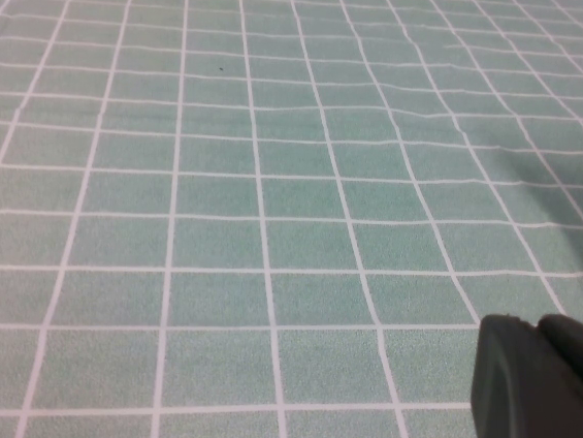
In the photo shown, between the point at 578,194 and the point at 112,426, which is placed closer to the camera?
the point at 112,426

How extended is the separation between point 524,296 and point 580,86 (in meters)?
0.27

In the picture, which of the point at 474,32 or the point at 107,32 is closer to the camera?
the point at 107,32

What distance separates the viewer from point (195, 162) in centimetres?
36.8

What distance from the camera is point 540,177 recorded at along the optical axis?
1.285ft

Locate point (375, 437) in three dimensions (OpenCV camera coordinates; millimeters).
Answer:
(32, 84, 241)

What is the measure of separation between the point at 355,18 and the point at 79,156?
0.31 meters

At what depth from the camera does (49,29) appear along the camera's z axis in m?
0.48

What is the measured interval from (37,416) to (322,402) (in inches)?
4.28

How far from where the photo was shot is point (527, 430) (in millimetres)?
71

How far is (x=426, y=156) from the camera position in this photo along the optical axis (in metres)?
0.40

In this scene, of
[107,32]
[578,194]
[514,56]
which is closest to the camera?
[578,194]

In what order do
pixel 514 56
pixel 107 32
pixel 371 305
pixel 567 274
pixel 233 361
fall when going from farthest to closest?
pixel 514 56 → pixel 107 32 → pixel 567 274 → pixel 371 305 → pixel 233 361

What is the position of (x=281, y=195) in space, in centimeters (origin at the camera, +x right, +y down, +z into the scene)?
(-0.6, -1.3, 35.2)

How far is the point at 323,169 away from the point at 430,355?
142mm

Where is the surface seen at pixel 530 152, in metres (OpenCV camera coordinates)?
(0.157, -0.044, 0.414)

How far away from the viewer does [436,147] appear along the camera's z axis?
40.8 cm

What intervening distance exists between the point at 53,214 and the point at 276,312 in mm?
129

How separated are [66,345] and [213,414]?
2.75 inches

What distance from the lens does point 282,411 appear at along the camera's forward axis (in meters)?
0.24

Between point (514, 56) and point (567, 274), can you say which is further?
point (514, 56)

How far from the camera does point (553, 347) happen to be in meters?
0.10

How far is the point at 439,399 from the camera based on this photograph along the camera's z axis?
0.26 m
